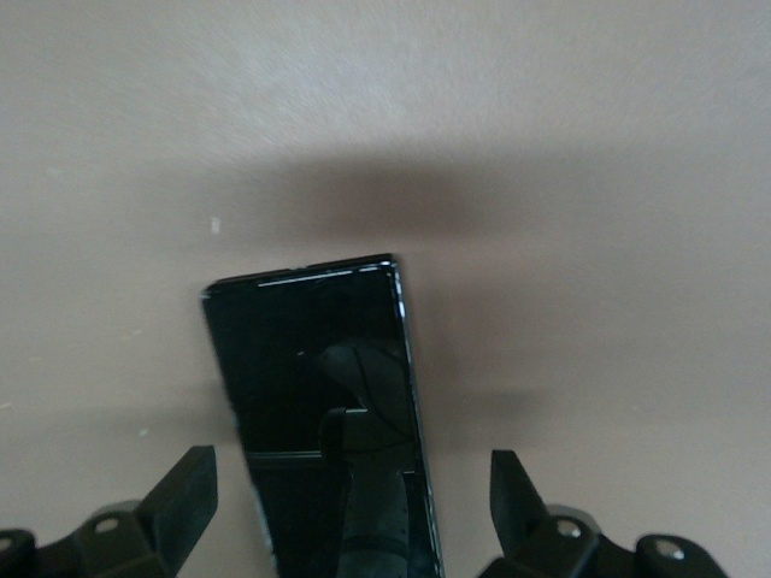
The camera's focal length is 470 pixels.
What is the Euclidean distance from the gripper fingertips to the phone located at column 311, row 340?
46 millimeters
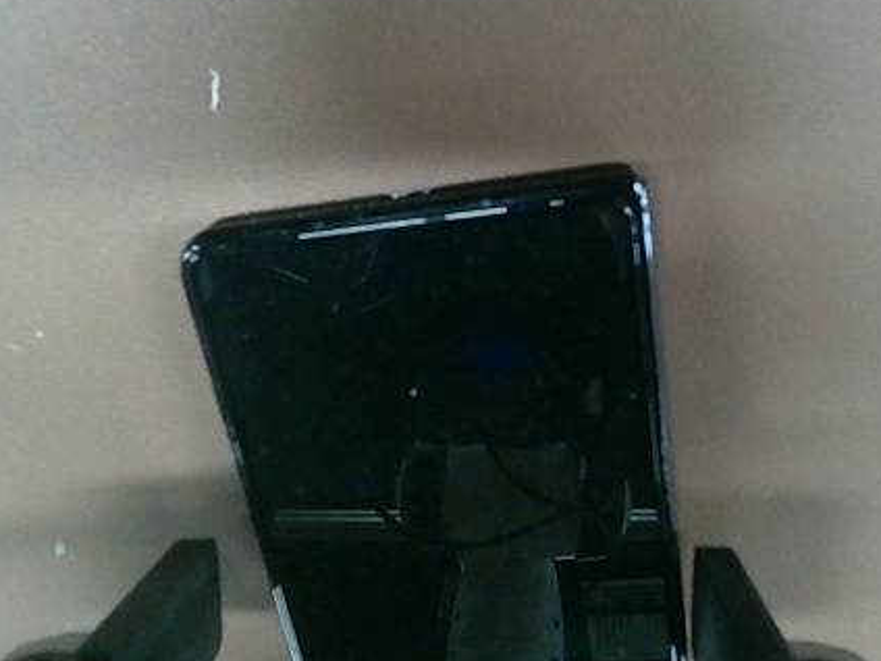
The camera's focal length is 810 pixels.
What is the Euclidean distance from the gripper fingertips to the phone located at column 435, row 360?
59 millimeters
